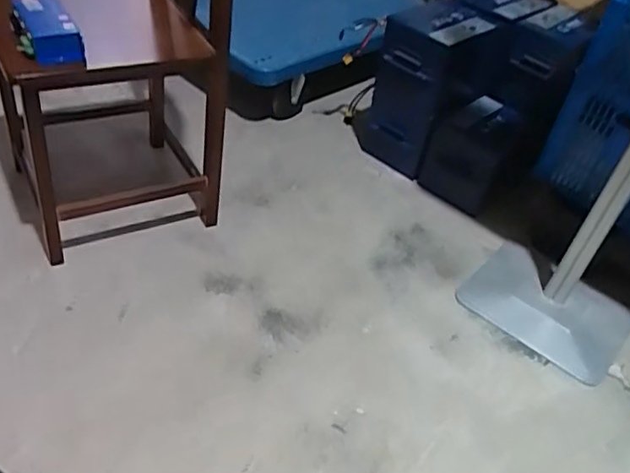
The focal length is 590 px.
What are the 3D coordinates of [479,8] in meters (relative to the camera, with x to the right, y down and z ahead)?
(0.441, -0.608, 1.629)

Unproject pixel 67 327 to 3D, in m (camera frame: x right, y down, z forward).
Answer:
(-0.492, 0.181, 1.172)

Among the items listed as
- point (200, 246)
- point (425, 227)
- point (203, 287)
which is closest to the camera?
point (203, 287)

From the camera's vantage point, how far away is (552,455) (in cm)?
99.7

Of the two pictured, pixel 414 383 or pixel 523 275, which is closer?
pixel 414 383

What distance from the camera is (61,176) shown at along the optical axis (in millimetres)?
1547

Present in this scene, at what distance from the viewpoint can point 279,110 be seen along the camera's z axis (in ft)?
6.046

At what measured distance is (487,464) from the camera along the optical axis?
3.205ft

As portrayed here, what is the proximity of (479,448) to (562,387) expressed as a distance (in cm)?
26.1

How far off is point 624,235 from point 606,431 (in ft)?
1.517

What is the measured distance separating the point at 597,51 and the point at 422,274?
59.3cm

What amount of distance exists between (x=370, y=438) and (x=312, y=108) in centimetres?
128.9

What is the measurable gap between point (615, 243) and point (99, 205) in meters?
1.118

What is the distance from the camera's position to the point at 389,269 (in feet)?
4.483

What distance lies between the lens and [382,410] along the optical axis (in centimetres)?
103.1

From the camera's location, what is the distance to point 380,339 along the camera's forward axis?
1.166 m

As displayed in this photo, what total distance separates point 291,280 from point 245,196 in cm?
33.2

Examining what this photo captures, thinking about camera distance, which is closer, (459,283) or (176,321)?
(176,321)

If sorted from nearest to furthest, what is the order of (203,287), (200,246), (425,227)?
(203,287) → (200,246) → (425,227)

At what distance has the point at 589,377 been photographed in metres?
1.168

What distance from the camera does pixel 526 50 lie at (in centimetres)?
150.9

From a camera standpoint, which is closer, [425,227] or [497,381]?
[497,381]

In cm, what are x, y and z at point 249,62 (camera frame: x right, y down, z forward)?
(-18.1, -48.1, 168.0)
